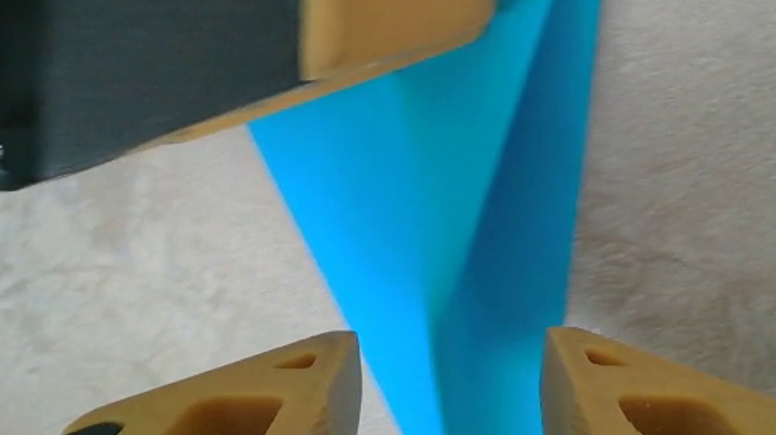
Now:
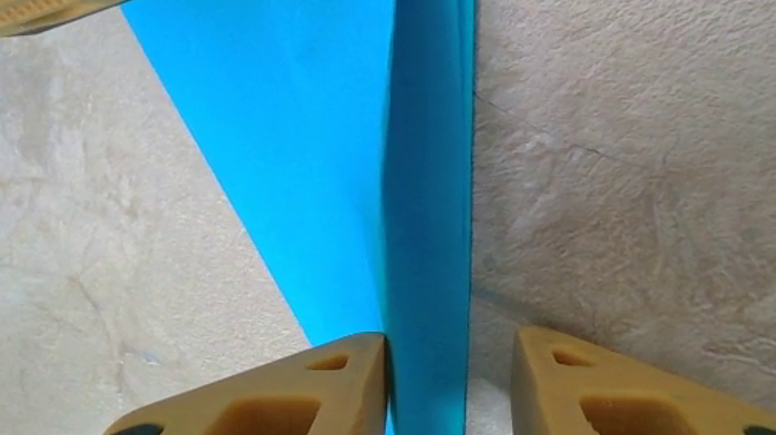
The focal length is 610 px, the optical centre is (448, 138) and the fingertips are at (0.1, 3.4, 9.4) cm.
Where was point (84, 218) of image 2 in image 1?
[158, 306]
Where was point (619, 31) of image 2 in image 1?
[698, 168]
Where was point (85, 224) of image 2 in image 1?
[159, 312]
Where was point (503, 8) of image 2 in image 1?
[599, 144]
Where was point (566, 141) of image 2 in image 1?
[653, 252]
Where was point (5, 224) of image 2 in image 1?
[62, 310]
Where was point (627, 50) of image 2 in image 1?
[704, 183]
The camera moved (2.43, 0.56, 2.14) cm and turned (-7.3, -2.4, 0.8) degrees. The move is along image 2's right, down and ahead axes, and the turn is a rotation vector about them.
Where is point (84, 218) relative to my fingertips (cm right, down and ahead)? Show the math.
Same point in image 1: (158, 306)
Lens distortion: small
With the camera's turn undone = (158, 306) rotated by (7.3, 2.4, -0.8) degrees = (198, 226)
Disparity in x = 198 − 84 = 114 px
Pixels from centre = 198 − 448 = -250 px
Depth = (focal length × move right − pixels from centre × move ahead) ÷ disparity = (610 × 2.43 − (-250) × 2.14) ÷ 114 = (1482.3 − (-535)) ÷ 114 = 2017.3 ÷ 114 = 17.7 cm
Right of the camera = (x − centre x) × depth ÷ focal length = (84 − 448) × 17.7 ÷ 610 = -10.6 cm
Down from the camera = (y − centre y) × depth ÷ focal length = (218 − 138) × 17.7 ÷ 610 = 2.3 cm
Offset = (right, down, depth) − fingertips = (-10.6, 2.3, 17.7) − (0.1, 3.4, 9.4) = (-10.7, -1.1, 8.3) cm
Would closing now pinch that exact spot? no
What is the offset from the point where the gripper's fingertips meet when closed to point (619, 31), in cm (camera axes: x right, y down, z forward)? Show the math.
Same point in image 1: (698, 168)
Lens distortion: small
With the camera's turn undone = (698, 168) rotated by (7.3, 2.4, -0.8) degrees = (729, 86)
Disparity in x = 729 − 619 = 110 px
Pixels from centre = 729 − 448 = 281 px
Depth = (focal length × move right − pixels from centre × move ahead) ÷ disparity = (610 × 2.43 − 281 × 2.14) ÷ 110 = (1482.3 − 601.34) ÷ 110 = 880.96 ÷ 110 = 8.0 cm
Right of the camera = (x − centre x) × depth ÷ focal length = (619 − 448) × 8.0 ÷ 610 = 2.2 cm
Down from the camera = (y − centre y) × depth ÷ focal length = (31 − 138) × 8.0 ÷ 610 = -1.4 cm
Offset = (right, down, depth) − fingertips = (2.2, -1.4, 8.0) − (0.1, 3.4, 9.4) = (2.1, -4.8, -1.4) cm
Would closing now pinch that exact spot? no
